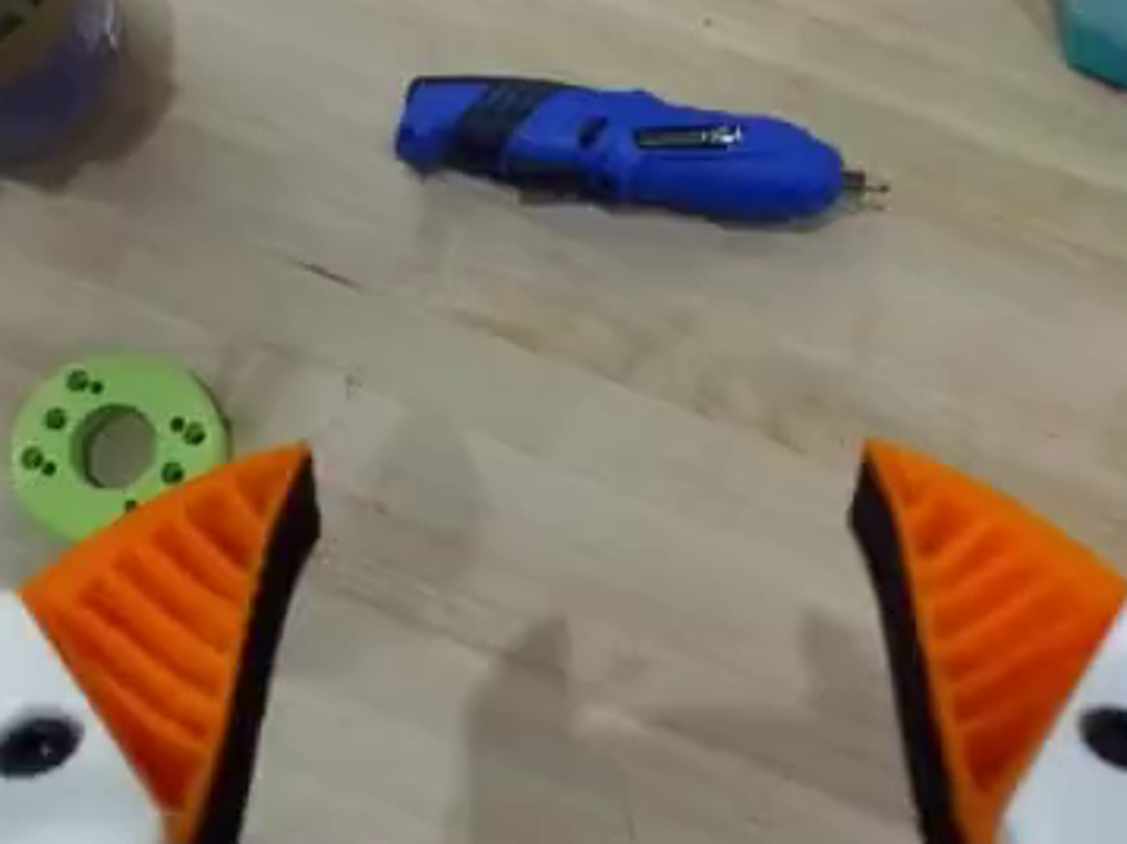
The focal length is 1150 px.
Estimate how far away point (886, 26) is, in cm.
59.4
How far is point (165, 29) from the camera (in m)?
0.576
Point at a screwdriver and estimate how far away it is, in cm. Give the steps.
Location: (605, 146)
Endpoints: (403, 116), (867, 183)
Span in pixels = √((867 − 403)² + (183 − 116)²) = 469 px
Physical span ≈ 22.8 cm
Depth = focal length × physical span / span in pixels = 1150 × 22.8 / 469 = 55.9 cm
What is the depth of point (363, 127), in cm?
56.8
